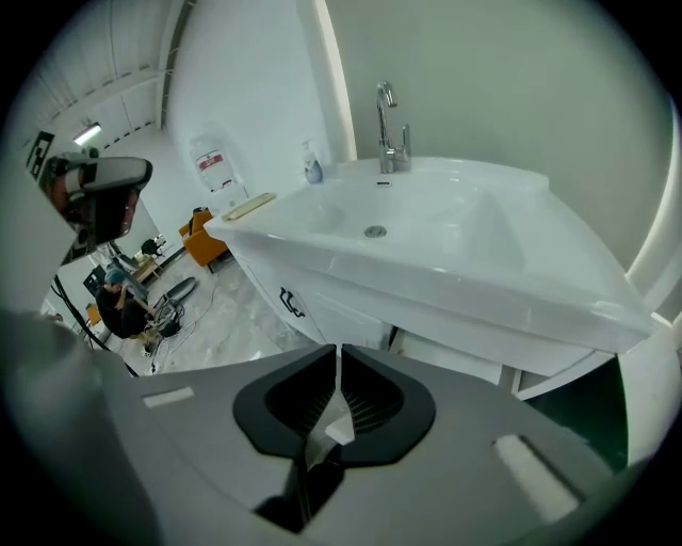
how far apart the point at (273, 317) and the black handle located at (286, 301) 73.8cm
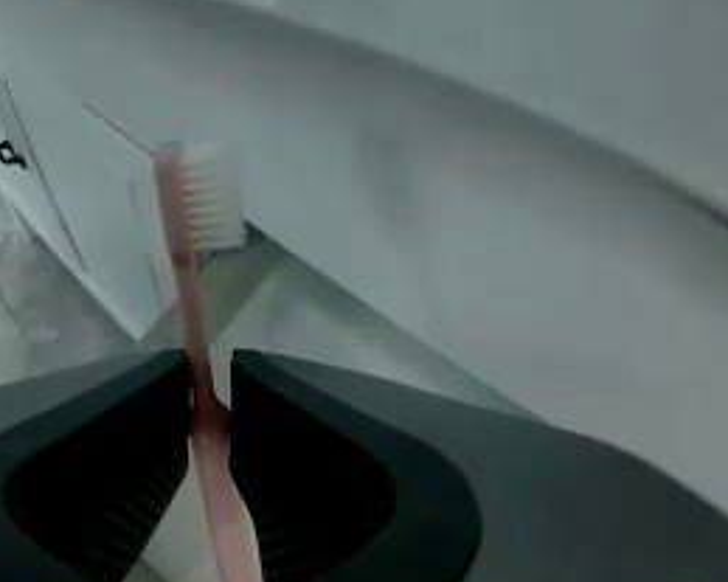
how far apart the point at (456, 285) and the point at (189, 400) 7.9cm
